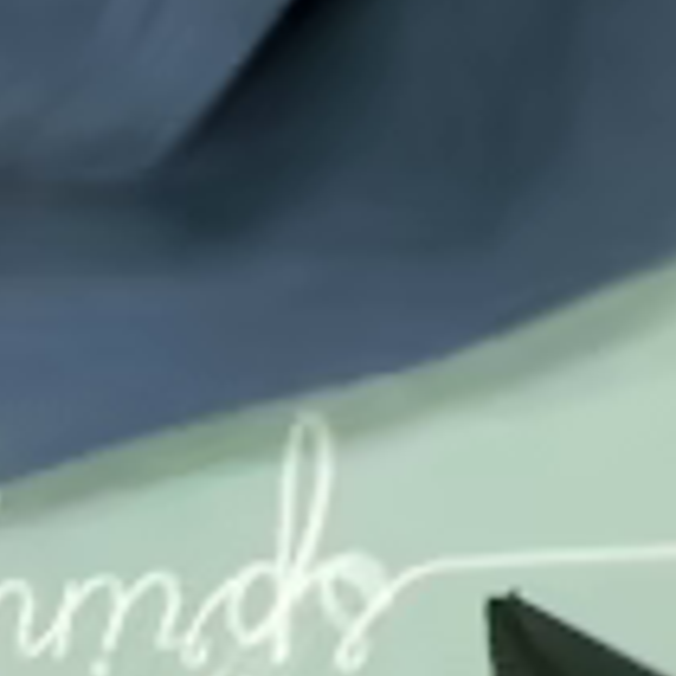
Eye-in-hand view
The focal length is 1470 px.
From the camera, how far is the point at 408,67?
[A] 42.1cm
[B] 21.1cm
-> [B]
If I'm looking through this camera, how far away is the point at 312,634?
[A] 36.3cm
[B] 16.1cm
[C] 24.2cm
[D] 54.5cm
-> [C]
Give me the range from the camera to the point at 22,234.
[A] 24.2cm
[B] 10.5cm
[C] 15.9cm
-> [A]
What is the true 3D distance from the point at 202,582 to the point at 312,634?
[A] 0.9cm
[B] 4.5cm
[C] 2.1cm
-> [C]
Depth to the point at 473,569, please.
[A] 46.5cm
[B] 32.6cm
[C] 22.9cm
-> [C]
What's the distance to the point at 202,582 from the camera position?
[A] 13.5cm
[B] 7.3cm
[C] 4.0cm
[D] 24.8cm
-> [D]
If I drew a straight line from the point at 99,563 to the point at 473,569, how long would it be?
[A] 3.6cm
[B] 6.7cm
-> [B]
